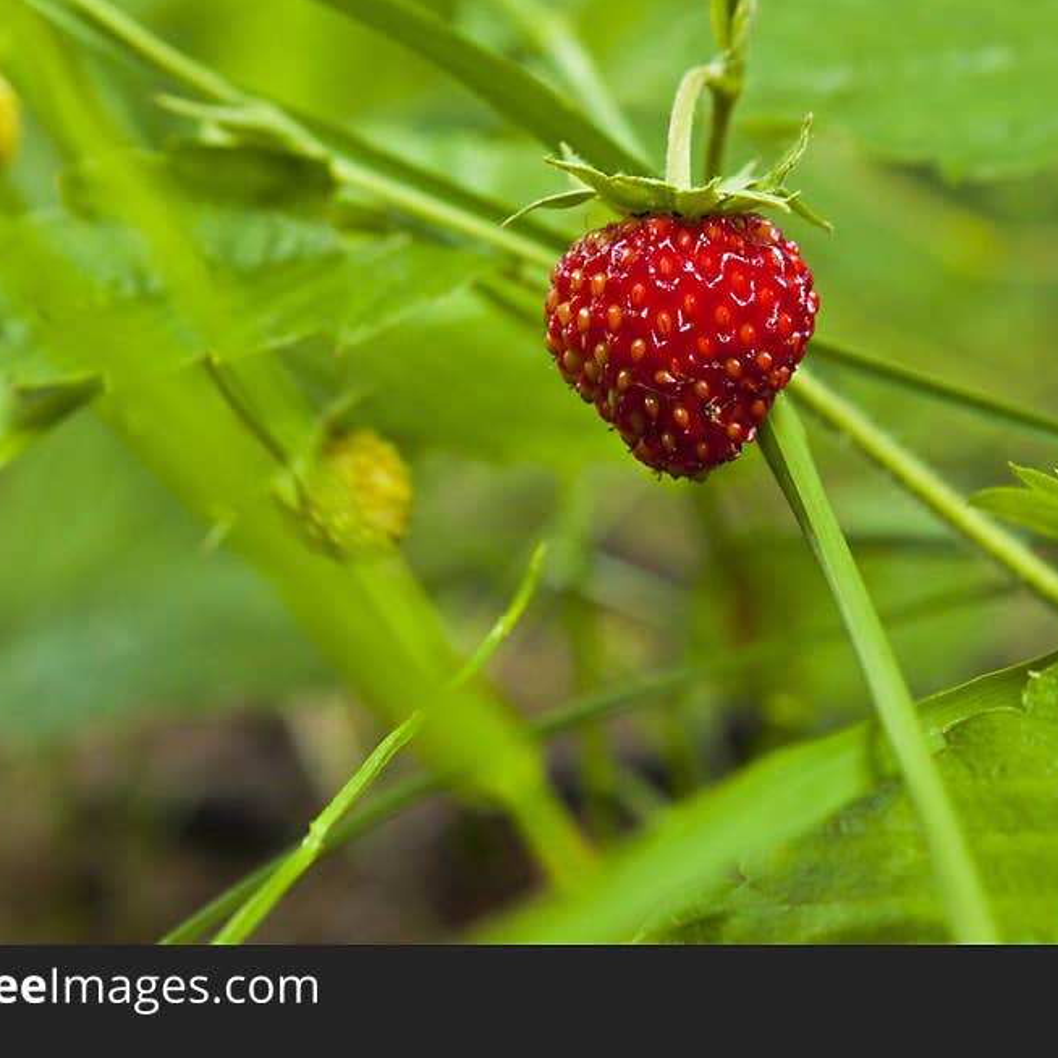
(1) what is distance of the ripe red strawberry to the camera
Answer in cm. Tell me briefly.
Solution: Roughly 10 cm from the viewpoint.
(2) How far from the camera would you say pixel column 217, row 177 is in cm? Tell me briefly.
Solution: Maybe 13 cm.
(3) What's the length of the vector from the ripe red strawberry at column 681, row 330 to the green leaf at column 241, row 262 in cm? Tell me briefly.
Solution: ~4 cm
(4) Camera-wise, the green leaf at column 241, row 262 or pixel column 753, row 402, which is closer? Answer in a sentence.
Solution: Pixel column 753, row 402 sits closer.
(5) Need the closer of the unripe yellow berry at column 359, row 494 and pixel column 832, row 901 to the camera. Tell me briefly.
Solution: Pixel column 832, row 901, I think.
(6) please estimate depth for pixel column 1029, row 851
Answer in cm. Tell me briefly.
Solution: About 10 cm from the camera.
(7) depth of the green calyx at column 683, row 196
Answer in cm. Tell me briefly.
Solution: Roughly 10 cm.
